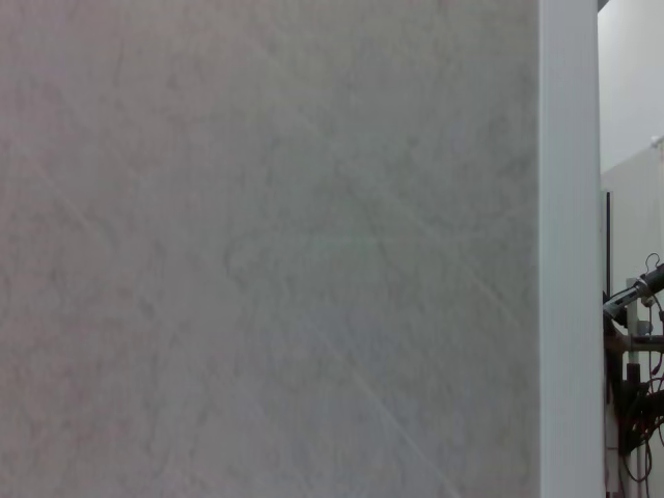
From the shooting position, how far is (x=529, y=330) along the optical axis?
651 millimetres

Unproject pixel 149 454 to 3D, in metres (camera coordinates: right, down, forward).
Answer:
(-0.182, 0.197, 0.610)

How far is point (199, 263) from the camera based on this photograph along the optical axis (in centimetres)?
63.7

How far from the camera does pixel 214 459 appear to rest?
0.62 m

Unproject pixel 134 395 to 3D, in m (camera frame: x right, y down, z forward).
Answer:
(-0.199, 0.141, 0.615)

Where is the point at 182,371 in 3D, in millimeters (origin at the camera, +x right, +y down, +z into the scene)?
(-155, 120, 623)

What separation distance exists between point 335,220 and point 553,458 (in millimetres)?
321

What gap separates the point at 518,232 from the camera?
66.4cm

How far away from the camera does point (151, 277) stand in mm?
630

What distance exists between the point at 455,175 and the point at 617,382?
1.80 metres

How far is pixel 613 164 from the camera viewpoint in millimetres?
4223

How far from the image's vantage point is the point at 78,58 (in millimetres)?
649

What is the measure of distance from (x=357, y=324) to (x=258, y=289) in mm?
107

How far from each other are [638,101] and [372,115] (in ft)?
13.34

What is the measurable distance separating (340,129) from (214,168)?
0.14m

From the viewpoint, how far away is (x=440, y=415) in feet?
2.09

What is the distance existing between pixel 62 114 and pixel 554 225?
1.692 feet

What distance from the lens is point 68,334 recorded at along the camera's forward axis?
61.6cm
